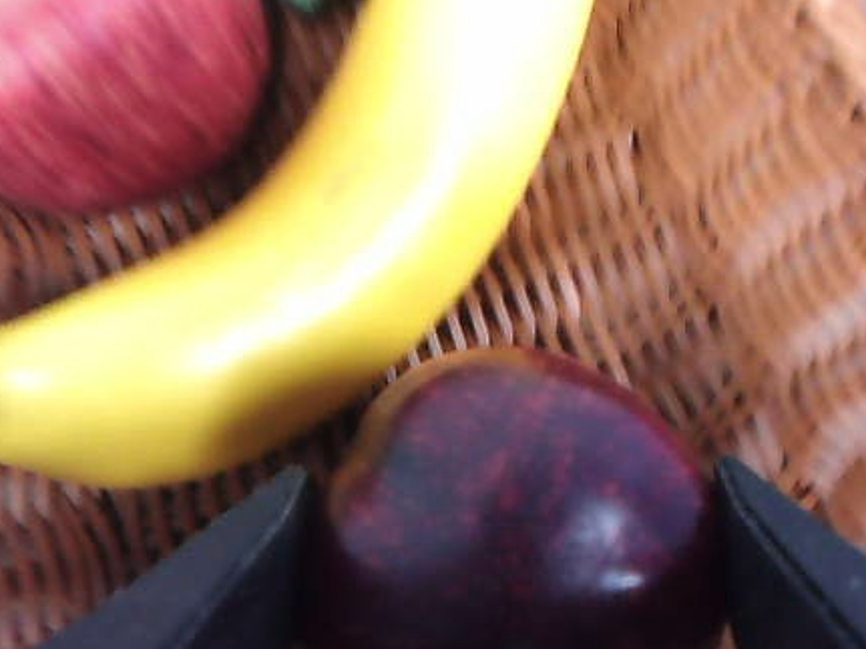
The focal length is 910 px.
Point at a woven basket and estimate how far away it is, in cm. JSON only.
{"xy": [822, 290], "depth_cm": 16.9}
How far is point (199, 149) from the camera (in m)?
0.169
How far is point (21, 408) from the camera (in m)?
0.132
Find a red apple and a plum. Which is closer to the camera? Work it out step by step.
Red apple: at (47, 1), depth ~ 14.3 cm
Plum: at (517, 549), depth ~ 9.4 cm
Comparison: 9.4 < 14.3
Closer: plum
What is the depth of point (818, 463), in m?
0.180
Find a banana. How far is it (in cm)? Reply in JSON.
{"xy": [360, 169], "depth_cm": 15.8}
